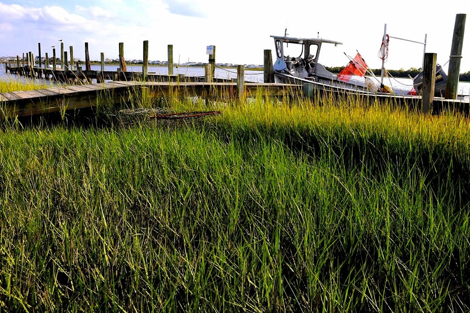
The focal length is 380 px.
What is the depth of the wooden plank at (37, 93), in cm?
522.7
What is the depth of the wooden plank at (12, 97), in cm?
494.5
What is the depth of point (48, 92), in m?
5.31
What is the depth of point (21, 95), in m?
5.14
